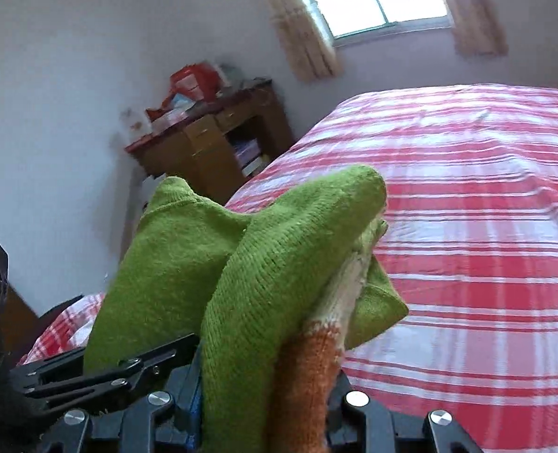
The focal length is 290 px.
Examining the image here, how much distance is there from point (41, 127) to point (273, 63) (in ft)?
5.955

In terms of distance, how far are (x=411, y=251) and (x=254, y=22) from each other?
246.1 cm

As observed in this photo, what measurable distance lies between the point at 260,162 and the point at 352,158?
1671mm

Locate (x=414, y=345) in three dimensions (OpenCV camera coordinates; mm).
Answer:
(112, 91, 200)

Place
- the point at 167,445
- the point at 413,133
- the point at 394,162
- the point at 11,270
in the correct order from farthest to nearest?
1. the point at 11,270
2. the point at 413,133
3. the point at 394,162
4. the point at 167,445

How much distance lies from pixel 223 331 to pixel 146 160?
2004mm

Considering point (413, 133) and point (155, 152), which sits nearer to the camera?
point (413, 133)

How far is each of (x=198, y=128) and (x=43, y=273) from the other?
1294mm

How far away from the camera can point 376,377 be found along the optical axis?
0.189 metres

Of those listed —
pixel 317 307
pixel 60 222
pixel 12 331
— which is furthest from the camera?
pixel 60 222

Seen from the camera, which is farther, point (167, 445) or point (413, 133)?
point (413, 133)

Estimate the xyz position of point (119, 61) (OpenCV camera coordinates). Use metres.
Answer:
(-1.161, -1.326, 1.692)

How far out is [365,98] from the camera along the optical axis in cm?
116.0

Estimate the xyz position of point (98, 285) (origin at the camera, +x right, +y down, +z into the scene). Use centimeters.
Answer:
(-117.1, 35.1, 158.1)

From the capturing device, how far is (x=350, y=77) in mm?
1969

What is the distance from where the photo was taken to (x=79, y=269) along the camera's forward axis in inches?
58.29

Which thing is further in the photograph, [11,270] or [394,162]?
[11,270]

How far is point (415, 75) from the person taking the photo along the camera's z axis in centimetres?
171.3

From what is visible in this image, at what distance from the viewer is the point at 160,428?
60 millimetres

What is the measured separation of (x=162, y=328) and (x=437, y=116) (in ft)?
2.696

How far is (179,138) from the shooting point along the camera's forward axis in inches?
62.35

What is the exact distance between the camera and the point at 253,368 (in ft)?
0.260

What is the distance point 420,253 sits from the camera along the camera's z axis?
287 millimetres
